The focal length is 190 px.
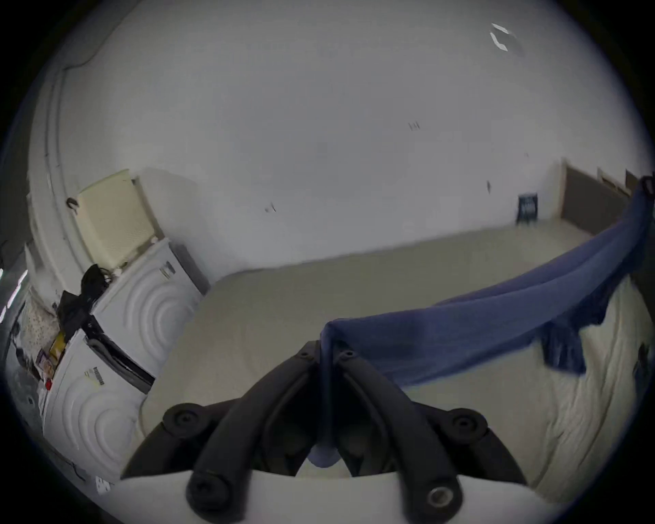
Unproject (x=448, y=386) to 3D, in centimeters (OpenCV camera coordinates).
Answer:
(23.9, 24.6, 28.3)

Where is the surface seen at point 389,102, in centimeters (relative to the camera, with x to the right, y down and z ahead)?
(21.9, -56.9, 50.9)

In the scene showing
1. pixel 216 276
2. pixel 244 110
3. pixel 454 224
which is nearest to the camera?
pixel 244 110

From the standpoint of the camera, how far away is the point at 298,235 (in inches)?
33.47

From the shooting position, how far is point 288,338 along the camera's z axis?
0.515m

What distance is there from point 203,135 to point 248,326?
0.816 metres

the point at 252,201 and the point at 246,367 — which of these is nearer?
the point at 246,367

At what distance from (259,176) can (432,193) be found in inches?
27.87

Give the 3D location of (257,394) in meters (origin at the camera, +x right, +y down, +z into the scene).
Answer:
(-0.027, 0.051, 0.061)

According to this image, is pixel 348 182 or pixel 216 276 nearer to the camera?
pixel 348 182

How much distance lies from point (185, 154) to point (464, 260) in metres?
1.252

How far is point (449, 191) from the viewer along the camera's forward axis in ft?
2.168

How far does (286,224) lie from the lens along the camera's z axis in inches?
32.54

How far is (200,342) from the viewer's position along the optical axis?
1.888ft

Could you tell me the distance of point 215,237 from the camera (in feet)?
2.940

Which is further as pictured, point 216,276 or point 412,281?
point 216,276

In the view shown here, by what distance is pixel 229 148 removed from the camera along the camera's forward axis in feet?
2.117

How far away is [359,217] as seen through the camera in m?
0.775

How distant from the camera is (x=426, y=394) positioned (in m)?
0.289

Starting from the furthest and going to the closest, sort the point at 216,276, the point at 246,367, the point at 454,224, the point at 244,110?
1. the point at 216,276
2. the point at 454,224
3. the point at 244,110
4. the point at 246,367

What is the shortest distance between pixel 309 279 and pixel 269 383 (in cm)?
67.3

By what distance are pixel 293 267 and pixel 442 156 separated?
78.2cm

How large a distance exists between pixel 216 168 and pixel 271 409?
92.3cm
